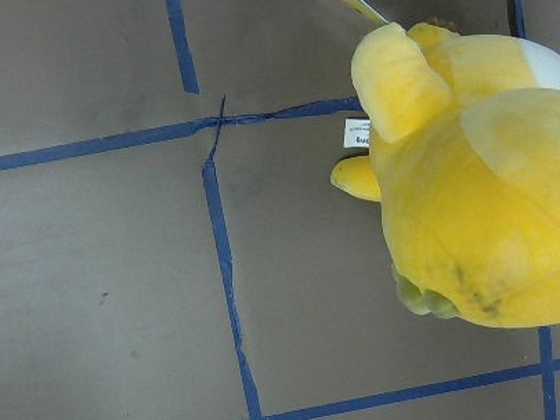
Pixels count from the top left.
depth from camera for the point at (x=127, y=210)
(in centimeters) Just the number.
46.6
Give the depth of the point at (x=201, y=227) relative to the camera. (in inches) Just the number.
18.6
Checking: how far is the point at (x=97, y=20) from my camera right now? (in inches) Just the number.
17.3
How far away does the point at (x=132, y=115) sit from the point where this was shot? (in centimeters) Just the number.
45.3
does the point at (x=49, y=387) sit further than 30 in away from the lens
No
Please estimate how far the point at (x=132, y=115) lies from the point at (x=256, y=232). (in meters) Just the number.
0.123
